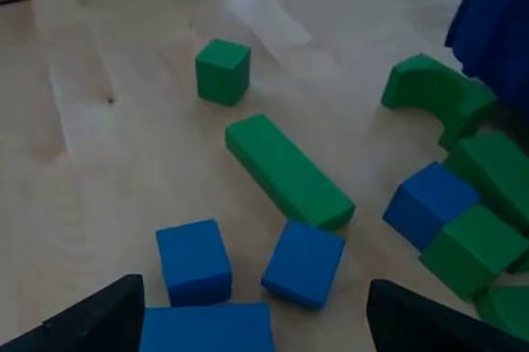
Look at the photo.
### If the small green block located at x=476, y=248 got shoved toward the blue rectangular block located at x=207, y=348, would it move to the right from the camera's view?
no

### Moving your eyes downward from the top of the picture, which do you hit first: the blue rectangular block located at x=207, y=348 or the small green block located at x=476, y=248?
the small green block

### If the gripper were lined up over the small green block located at x=476, y=248 but meant to reach the blue rectangular block located at x=207, y=348, which way should it shift in the image, left or right?
left

### If a horizontal line sweeps down the photo from its top edge, which would it touch first, the blue rectangular block located at x=207, y=348 or the small green block located at x=476, y=248?
the small green block

